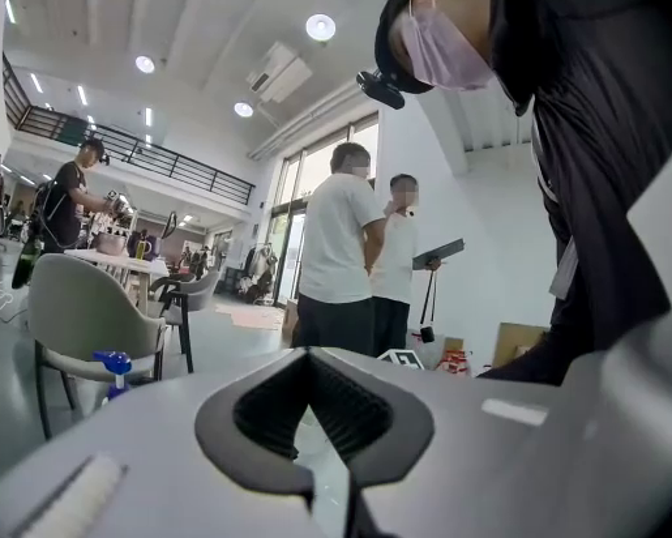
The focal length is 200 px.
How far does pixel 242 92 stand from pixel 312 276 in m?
5.90

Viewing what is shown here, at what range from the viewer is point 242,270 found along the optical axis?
5.15m

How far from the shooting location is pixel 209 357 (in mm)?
1509

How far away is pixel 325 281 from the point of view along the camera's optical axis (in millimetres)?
890

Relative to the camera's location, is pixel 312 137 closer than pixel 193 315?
No

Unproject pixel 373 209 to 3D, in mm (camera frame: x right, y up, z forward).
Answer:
(176, 270, 874)

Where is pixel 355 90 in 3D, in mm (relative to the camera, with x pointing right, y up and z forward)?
(497, 3605, 3124)

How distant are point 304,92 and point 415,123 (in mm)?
3093

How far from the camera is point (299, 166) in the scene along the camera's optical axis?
5.00 meters

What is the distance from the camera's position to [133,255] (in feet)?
3.44

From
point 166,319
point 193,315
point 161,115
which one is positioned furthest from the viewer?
point 161,115

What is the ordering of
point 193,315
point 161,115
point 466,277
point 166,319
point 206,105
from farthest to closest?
point 206,105 > point 161,115 > point 193,315 > point 466,277 > point 166,319

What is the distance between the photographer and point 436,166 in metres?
2.35

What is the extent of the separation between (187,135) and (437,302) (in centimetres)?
687.5

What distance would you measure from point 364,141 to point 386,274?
362.3cm

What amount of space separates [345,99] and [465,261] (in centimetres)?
397.1

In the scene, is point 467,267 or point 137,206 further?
point 137,206

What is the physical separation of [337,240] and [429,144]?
2.62 meters

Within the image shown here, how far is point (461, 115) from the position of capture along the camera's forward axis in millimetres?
1515

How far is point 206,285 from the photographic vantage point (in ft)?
4.15

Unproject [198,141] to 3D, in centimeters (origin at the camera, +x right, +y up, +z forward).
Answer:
(-385.9, 363.4, 414.2)

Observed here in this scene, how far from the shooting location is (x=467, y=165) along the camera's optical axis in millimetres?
2022

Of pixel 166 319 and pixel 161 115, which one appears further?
pixel 161 115
